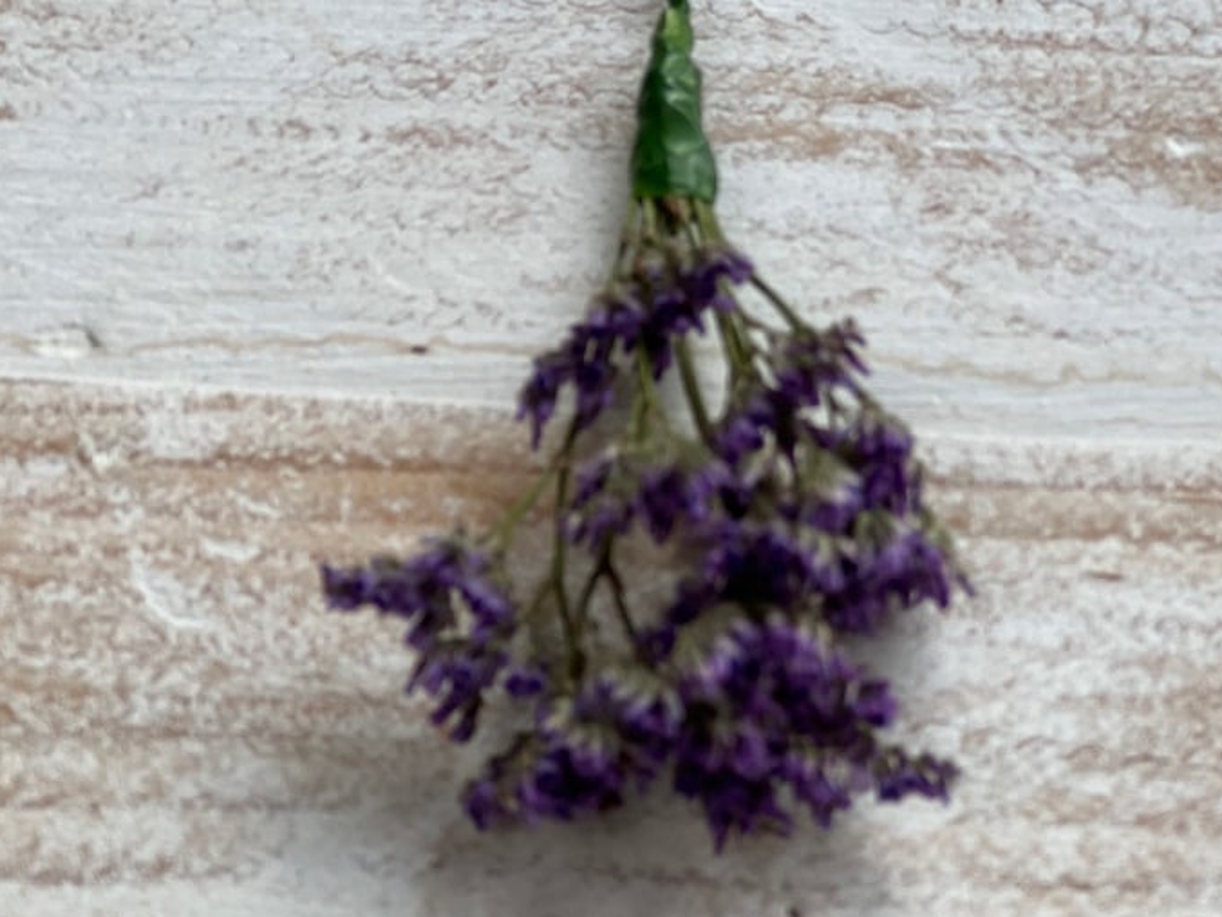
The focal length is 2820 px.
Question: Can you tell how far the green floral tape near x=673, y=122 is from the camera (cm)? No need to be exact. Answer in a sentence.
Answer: Seen from the camera, the green floral tape near x=673, y=122 lies at a depth of 23 cm.

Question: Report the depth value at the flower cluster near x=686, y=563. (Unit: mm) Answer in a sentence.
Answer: The z-distance from the camera to the flower cluster near x=686, y=563 is 237 mm.

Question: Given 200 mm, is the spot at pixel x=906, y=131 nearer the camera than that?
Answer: Nope.

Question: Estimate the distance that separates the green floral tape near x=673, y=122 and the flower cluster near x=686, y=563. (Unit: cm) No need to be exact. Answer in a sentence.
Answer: The flower cluster near x=686, y=563 lies at a distance from the green floral tape near x=673, y=122 of about 4 cm.

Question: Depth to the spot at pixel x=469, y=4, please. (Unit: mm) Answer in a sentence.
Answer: Along the camera's viewing axis, the spot at pixel x=469, y=4 is 244 mm out.

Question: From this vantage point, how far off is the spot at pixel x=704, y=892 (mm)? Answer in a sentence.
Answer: The camera sees the spot at pixel x=704, y=892 at a depth of 237 mm.

